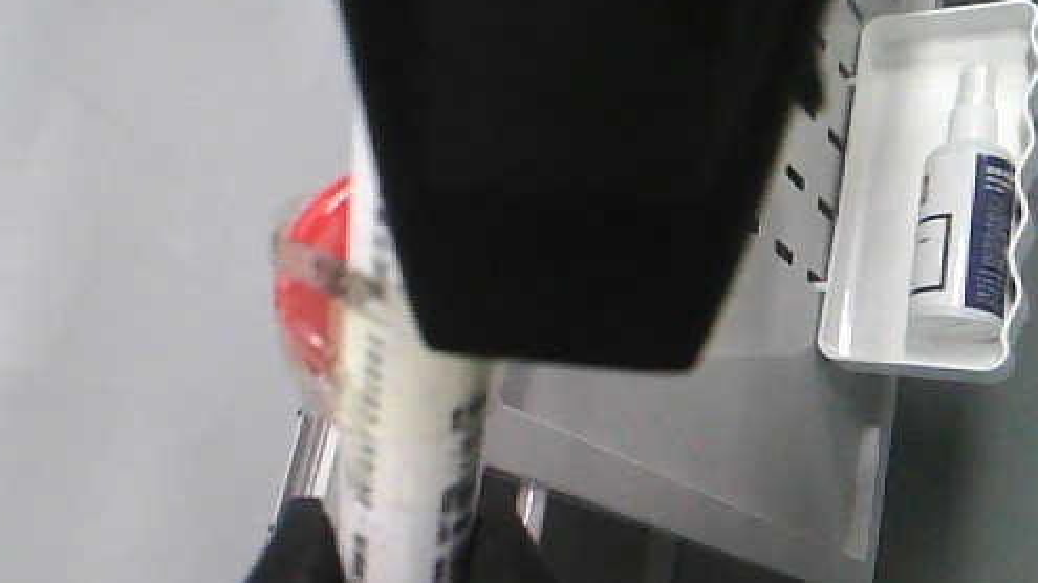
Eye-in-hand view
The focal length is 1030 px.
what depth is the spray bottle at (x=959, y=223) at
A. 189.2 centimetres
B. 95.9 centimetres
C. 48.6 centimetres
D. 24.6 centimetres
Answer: C
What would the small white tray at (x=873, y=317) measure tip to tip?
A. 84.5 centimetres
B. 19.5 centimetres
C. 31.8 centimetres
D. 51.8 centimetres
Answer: B
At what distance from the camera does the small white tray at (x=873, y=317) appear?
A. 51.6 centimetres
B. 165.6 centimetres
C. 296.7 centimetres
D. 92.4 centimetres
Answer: A
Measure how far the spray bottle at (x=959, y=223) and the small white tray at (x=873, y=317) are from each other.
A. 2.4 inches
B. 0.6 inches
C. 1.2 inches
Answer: A
